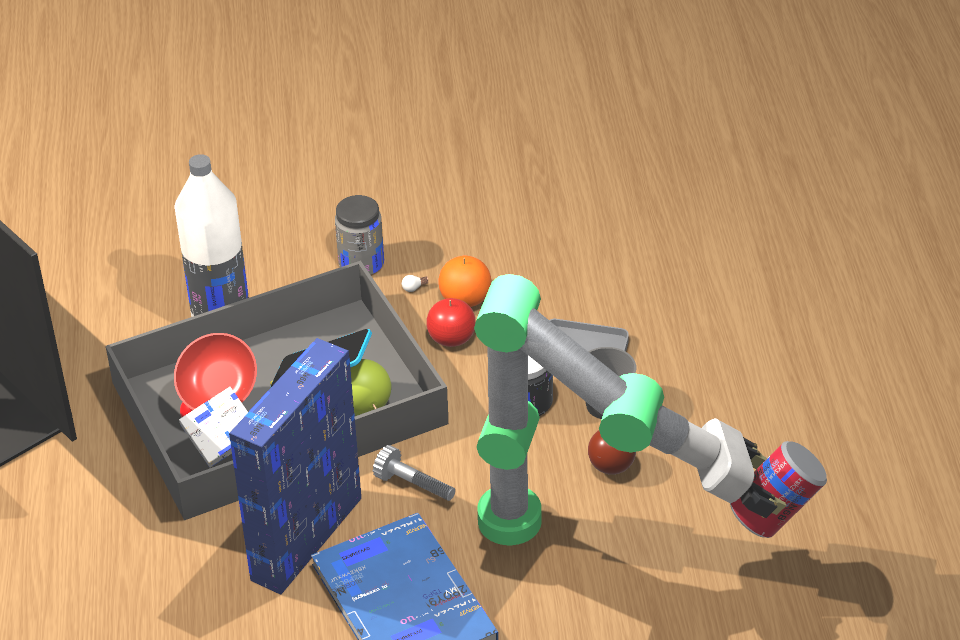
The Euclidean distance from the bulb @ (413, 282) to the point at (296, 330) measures 0.19 meters.
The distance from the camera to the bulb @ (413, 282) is 3.22 meters.
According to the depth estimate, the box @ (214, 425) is 2.94 meters from the camera.
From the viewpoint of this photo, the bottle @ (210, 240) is 3.03 meters away.
